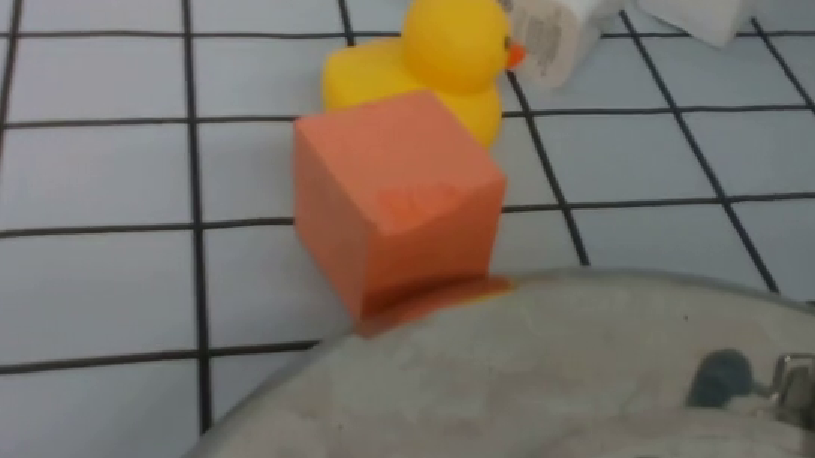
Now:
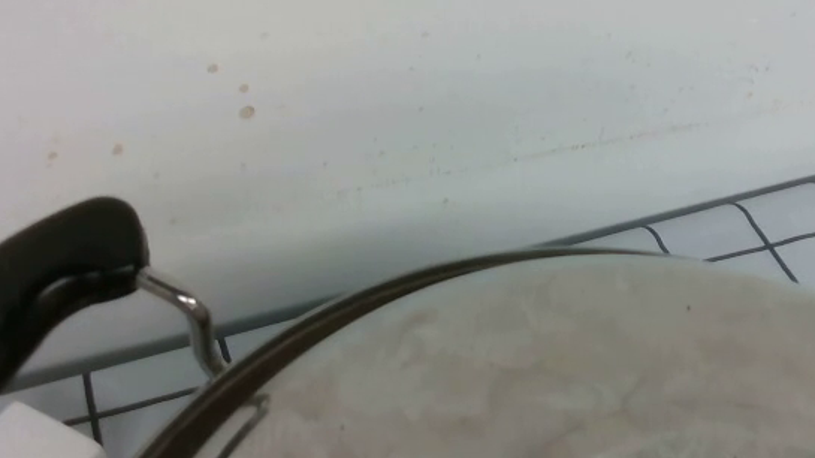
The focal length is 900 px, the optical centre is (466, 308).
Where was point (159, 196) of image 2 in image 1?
out of view
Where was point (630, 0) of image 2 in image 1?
out of view
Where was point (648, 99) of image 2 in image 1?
out of view
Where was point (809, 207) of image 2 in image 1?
out of view
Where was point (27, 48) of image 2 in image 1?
out of view
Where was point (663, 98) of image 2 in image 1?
out of view
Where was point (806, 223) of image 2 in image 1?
out of view
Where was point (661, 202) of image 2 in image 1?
out of view
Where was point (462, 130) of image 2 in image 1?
out of view
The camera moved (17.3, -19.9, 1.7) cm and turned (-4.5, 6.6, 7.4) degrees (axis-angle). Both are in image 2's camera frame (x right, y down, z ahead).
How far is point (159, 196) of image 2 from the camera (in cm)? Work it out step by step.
In image 1: out of view, so can't triangulate
Depth by eye ≈ 32.6 cm
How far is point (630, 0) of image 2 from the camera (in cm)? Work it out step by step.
In image 1: out of view, so can't triangulate
Depth by eye ≈ 34.7 cm
